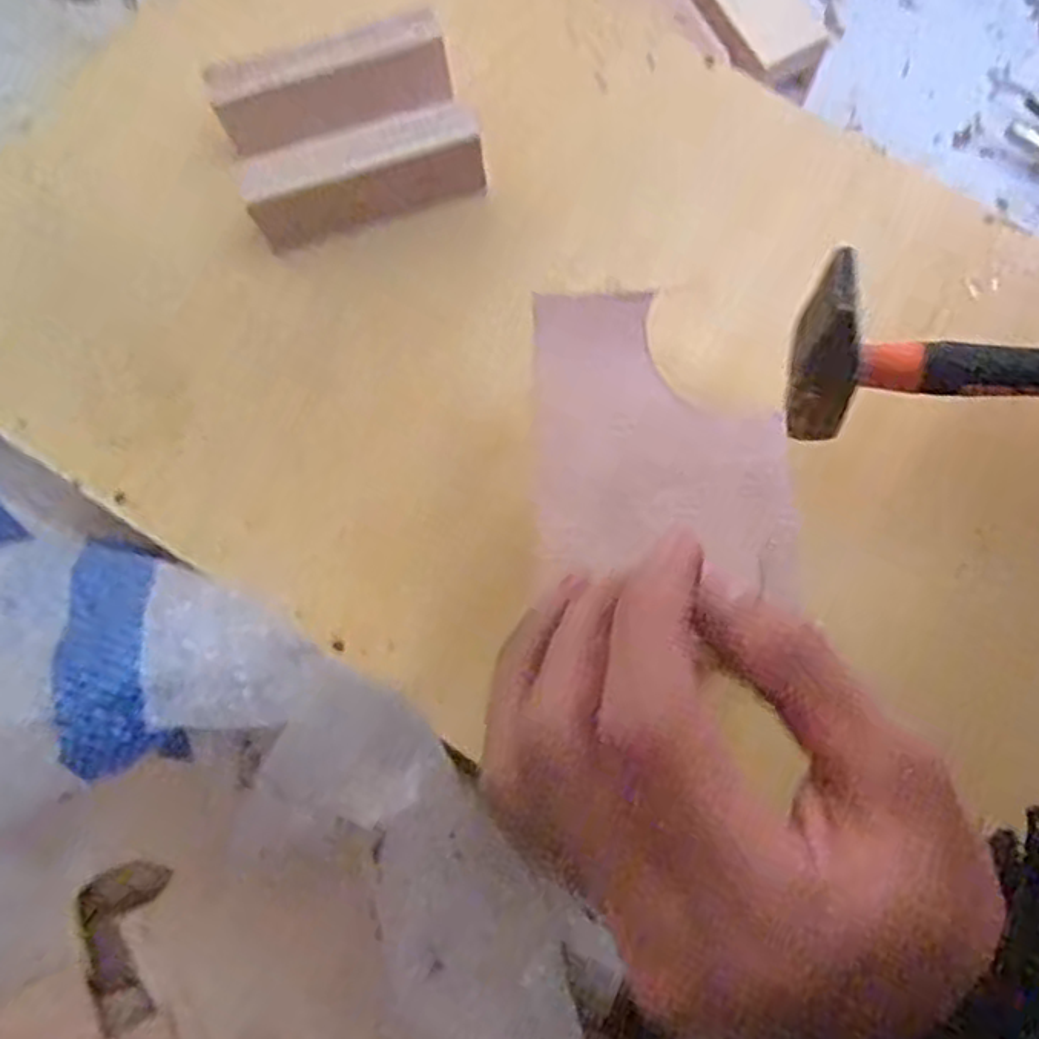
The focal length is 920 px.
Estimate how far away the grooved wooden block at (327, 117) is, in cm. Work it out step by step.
Edges: (240, 191), (475, 118)
Real span ≈ 9.8 cm
Span in pixels = sqrt((475 - 240)^2 + (191 - 118)^2) = 246 px
Distance = focal length * real span / span in pixels = 920 * 9.8 / 246 = 36.7 cm
